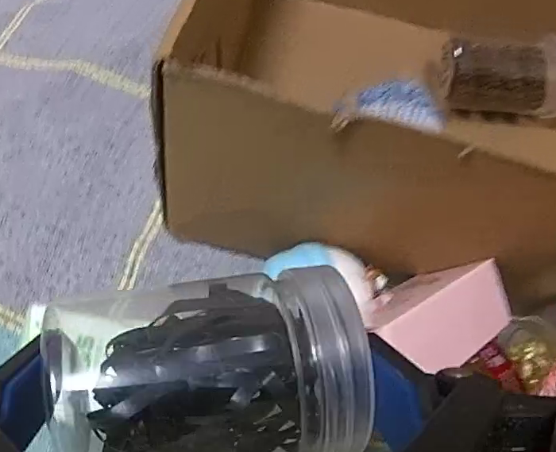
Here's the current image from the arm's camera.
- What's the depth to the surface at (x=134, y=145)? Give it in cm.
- 30.5 cm
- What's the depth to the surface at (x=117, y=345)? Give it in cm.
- 11.9 cm
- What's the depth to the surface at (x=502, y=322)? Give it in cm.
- 22.6 cm
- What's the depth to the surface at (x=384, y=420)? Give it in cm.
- 12.5 cm
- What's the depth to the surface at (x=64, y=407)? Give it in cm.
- 11.3 cm
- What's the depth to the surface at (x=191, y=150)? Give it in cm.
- 22.0 cm
